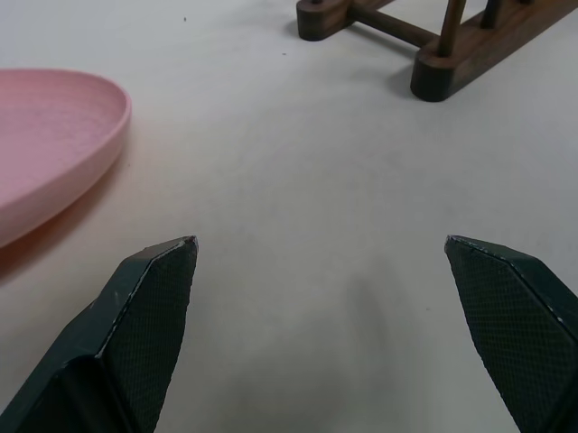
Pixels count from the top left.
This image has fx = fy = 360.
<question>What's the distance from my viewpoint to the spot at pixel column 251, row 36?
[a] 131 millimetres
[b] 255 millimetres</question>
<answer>b</answer>
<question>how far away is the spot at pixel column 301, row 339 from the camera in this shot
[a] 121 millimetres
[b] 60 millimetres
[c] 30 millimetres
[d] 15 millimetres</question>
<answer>a</answer>
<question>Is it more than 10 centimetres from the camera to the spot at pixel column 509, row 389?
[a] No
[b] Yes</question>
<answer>a</answer>
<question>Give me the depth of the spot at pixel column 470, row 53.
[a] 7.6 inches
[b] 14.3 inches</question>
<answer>a</answer>
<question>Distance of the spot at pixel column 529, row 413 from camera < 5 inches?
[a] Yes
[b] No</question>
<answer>a</answer>
